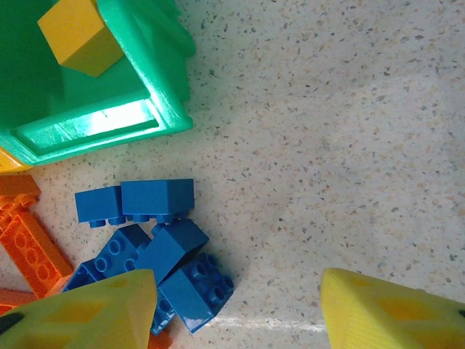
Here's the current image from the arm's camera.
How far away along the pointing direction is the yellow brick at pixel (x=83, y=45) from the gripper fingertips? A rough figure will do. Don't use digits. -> twelve centimetres
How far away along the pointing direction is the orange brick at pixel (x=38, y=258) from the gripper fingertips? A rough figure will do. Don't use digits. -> nine centimetres
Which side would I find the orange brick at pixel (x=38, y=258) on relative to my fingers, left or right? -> left
